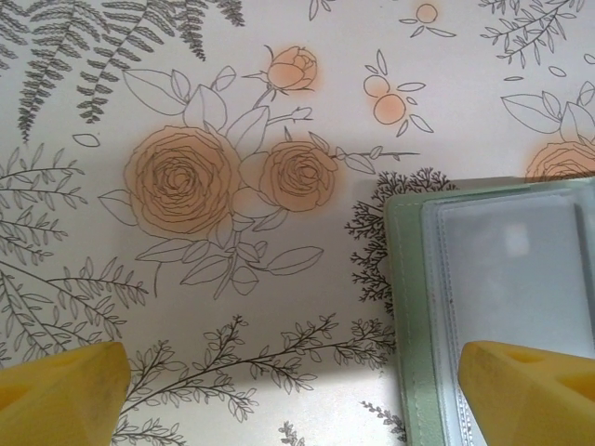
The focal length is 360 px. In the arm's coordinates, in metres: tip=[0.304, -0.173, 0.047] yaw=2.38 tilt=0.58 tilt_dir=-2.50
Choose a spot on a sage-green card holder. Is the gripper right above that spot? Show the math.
Sage-green card holder: at (490, 264)
Going straight down, the gripper lands at: (296, 332)
Gap right in the picture ~ 0.067 m
Gap up in the picture ~ 0.022 m
Picture right, in the arm's axes = (cos(yaw), sin(yaw)) = (cos(2.38), sin(2.38)) = (-0.724, 0.690)
Picture up, in the arm's axes = (-sin(yaw), cos(yaw)) = (-0.690, -0.724)
Move = gap right * picture right + gap up * picture up = 0.067 * (-0.724, 0.690) + 0.022 * (-0.690, -0.724) = (-0.064, 0.030) m
Goal = tip + move = (0.304, -0.173) + (-0.064, 0.030) = (0.240, -0.143) m
Distance to move = sqrt((-0.064)**2 + 0.030**2) = 0.071 m
Lined up (within 0.02 m)? 0.071 >= 0.02, so no
